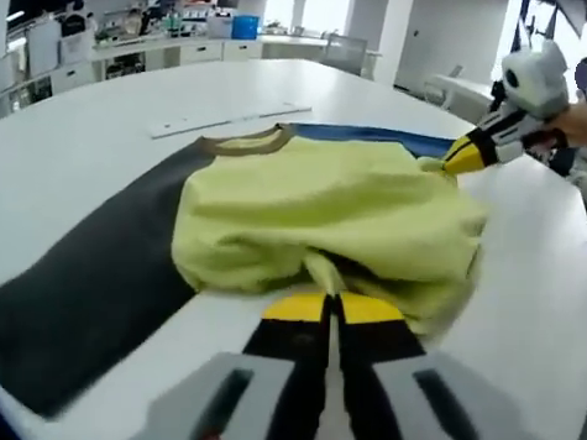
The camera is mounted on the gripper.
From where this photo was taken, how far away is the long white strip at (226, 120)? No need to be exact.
approximately 39cm
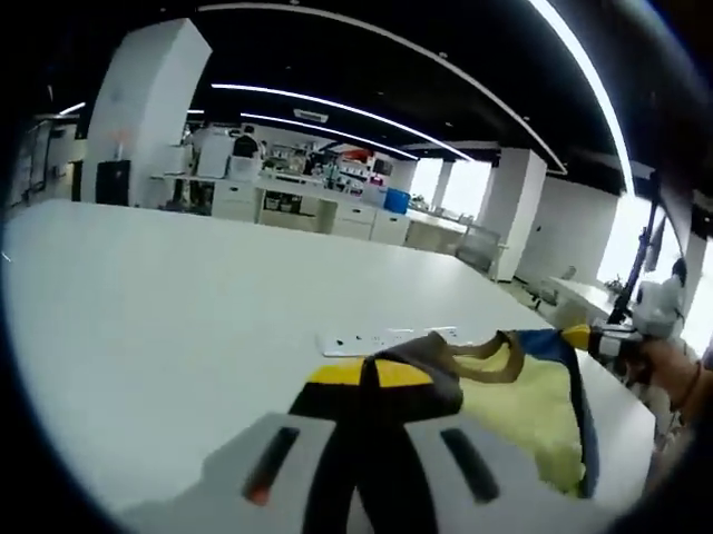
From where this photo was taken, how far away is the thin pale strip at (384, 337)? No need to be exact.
approximately 37cm
